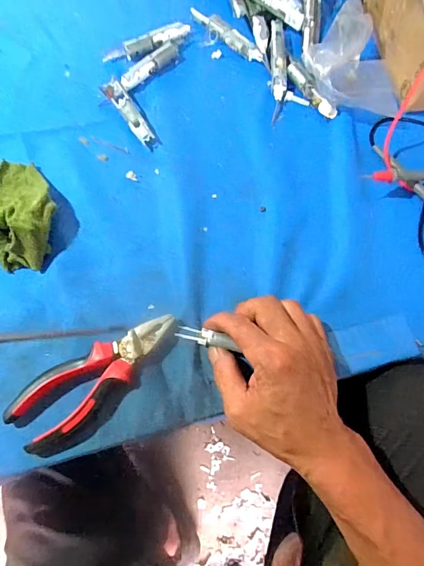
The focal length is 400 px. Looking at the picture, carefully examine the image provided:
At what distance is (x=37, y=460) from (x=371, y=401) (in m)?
0.297

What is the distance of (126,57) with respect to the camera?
507 millimetres

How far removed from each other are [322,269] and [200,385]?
0.541ft

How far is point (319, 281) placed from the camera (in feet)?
1.276

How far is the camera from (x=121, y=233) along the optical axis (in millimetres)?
411

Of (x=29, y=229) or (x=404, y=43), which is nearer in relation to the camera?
(x=29, y=229)

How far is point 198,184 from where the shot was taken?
1.413 feet

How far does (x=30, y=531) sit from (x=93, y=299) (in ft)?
0.876

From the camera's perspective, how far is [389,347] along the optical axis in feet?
1.186

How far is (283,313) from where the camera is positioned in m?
0.339

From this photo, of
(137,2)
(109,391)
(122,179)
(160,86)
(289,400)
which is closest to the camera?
(289,400)

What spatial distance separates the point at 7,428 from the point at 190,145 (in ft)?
1.109

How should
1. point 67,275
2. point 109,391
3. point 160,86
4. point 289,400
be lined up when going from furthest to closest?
point 160,86 → point 67,275 → point 109,391 → point 289,400

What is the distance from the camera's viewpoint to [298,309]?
0.347 metres

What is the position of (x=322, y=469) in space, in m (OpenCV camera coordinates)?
(0.080, 0.135, 0.288)

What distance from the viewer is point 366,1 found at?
0.502 m

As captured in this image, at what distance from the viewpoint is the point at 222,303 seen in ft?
1.241

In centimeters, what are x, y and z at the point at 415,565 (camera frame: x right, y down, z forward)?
(13.8, 19.1, 26.9)

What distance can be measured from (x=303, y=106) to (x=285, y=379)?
0.338 m

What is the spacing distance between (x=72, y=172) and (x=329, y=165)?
0.286 metres

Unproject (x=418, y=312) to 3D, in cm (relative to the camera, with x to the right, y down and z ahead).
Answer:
(19.7, 2.8, 37.8)

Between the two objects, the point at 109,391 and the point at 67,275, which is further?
the point at 67,275

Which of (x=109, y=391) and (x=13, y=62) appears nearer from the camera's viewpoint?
(x=109, y=391)
